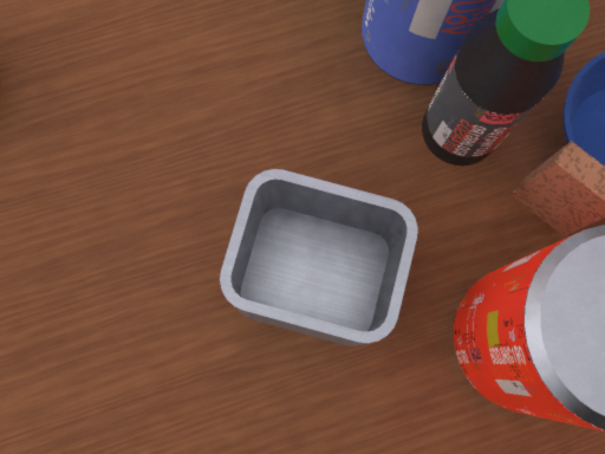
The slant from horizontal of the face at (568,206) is 90 deg.
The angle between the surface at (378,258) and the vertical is 90 deg.
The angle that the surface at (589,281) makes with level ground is 0 deg.
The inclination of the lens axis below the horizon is 78 deg.
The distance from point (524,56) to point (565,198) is 9.4 centimeters.
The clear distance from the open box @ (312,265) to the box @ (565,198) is 6.9 centimeters.
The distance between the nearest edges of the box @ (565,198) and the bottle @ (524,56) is 2.2 centimeters.
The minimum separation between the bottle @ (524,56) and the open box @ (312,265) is 5.0 centimeters.
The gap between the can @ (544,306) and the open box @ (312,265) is 3.6 centimeters.
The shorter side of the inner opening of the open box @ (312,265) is 5.5 centimeters.
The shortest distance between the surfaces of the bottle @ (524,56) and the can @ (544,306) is 5.8 centimeters.
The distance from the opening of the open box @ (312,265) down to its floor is 5.4 centimeters.
